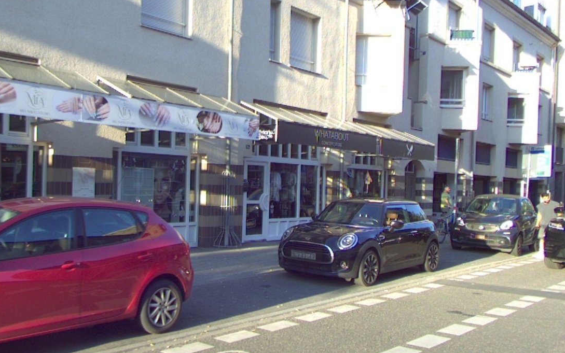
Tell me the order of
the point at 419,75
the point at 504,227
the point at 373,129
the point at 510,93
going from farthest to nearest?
1. the point at 510,93
2. the point at 419,75
3. the point at 373,129
4. the point at 504,227

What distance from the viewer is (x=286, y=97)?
14688mm

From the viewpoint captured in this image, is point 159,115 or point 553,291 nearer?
point 553,291

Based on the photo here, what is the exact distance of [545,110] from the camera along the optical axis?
3353cm

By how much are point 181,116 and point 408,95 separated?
12120 millimetres

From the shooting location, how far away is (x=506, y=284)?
31.2 ft

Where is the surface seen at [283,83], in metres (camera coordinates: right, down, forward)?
(-0.03, -2.49, 14.58)

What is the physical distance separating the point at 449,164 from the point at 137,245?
20.2m

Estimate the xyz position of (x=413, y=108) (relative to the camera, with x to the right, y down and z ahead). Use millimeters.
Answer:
(4762, -2427, 20484)

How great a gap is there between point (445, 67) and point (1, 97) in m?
21.4

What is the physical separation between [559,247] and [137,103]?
9009 millimetres

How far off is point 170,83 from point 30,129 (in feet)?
11.7

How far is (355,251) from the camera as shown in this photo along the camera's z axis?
875cm

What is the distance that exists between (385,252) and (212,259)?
11.1 feet

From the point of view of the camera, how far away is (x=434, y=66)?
862 inches

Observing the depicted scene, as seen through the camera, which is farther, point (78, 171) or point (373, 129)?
point (373, 129)

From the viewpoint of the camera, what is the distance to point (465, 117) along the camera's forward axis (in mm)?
22840

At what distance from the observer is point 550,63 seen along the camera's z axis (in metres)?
33.6

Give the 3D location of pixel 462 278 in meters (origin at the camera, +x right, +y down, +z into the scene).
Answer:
(3.20, 1.79, 10.06)

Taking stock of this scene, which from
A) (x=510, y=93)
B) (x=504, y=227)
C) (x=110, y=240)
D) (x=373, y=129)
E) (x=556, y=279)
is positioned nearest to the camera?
(x=110, y=240)

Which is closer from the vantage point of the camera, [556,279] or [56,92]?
[56,92]

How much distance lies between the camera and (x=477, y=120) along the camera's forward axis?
22865 millimetres

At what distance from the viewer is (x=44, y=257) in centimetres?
445
